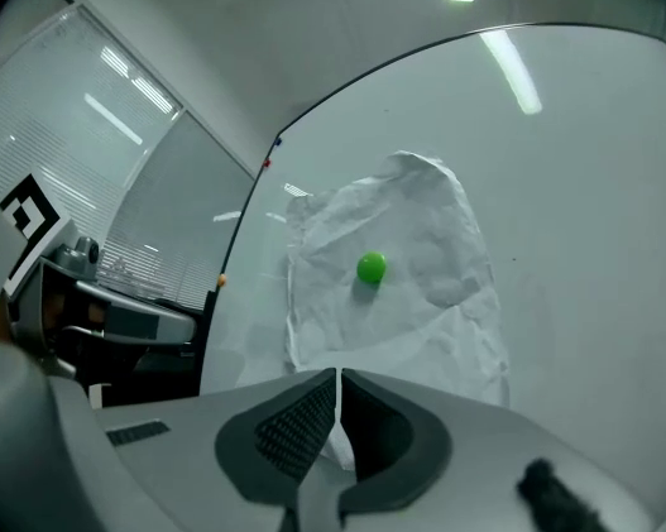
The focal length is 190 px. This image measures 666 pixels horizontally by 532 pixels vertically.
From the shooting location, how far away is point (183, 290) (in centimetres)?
124.2

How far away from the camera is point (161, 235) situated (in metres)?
1.07

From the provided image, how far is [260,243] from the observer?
346mm

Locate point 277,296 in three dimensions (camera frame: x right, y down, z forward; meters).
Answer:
(-0.076, 0.041, 0.254)

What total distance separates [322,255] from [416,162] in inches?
5.52

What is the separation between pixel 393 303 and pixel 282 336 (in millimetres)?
144

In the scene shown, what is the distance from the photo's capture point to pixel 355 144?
264mm

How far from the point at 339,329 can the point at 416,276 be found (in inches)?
3.31

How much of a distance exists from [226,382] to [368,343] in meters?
0.29

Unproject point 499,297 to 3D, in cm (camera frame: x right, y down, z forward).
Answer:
(11.0, 2.0, 10.0)

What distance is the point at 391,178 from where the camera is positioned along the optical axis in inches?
7.55

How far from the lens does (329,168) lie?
0.936 feet

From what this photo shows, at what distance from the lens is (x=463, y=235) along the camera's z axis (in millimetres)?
129

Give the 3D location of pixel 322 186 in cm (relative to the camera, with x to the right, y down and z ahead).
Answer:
(-1.5, -12.0, 27.7)

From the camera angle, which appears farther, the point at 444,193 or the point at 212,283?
the point at 212,283

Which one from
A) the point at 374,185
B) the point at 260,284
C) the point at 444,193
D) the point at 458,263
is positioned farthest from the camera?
the point at 260,284

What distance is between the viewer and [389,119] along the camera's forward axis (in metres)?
0.24

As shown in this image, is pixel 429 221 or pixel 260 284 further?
pixel 260 284

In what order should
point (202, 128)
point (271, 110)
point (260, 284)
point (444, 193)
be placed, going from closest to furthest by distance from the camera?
point (444, 193)
point (260, 284)
point (202, 128)
point (271, 110)

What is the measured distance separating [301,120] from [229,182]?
4.519 feet

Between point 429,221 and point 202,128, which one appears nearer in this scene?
point 429,221

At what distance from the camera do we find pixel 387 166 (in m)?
0.20

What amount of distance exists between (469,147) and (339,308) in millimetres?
205
